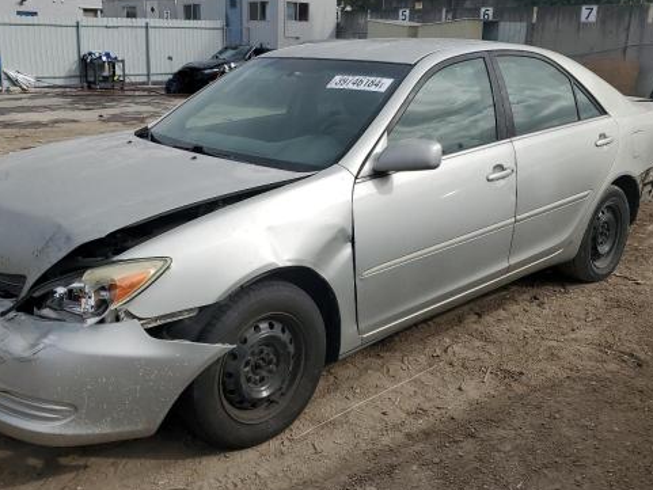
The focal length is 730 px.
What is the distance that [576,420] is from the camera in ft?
11.3

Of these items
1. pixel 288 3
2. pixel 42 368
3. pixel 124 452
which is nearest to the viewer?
pixel 42 368

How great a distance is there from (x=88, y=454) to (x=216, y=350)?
31.6 inches

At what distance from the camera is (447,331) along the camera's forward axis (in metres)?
4.35

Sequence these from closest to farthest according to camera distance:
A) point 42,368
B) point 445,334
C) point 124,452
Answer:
point 42,368, point 124,452, point 445,334

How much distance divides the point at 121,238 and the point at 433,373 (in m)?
1.85

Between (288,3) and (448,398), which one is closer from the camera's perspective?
(448,398)

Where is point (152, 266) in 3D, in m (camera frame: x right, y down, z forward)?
(-0.64, 0.08, 2.65)

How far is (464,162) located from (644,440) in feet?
5.05

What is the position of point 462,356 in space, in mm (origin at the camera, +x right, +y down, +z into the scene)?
(742, 608, 4050)

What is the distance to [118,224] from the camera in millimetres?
2724

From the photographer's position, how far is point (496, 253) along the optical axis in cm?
407

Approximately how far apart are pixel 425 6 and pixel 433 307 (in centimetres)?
2831

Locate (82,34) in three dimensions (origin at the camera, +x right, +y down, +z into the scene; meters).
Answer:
(-7.92, -6.83, 23.10)

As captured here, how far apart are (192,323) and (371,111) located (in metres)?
1.45

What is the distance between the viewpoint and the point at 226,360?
9.49 ft

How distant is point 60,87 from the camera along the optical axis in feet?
74.8

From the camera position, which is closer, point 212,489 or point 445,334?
point 212,489

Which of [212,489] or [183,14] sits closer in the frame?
[212,489]

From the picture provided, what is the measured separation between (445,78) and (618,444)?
1.96m

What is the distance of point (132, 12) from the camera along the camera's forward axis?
3153 cm

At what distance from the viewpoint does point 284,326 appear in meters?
3.09

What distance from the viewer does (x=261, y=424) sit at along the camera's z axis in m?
3.10
